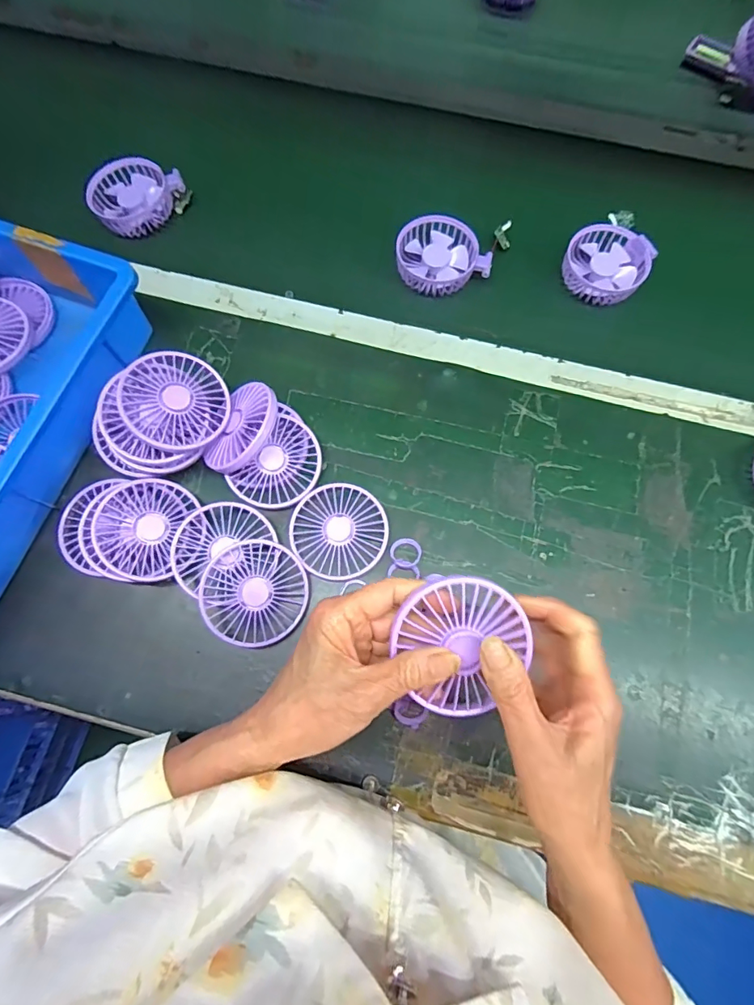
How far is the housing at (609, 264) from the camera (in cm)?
52.0
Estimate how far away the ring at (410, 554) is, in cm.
41.3
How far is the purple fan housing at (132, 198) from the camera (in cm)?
53.9
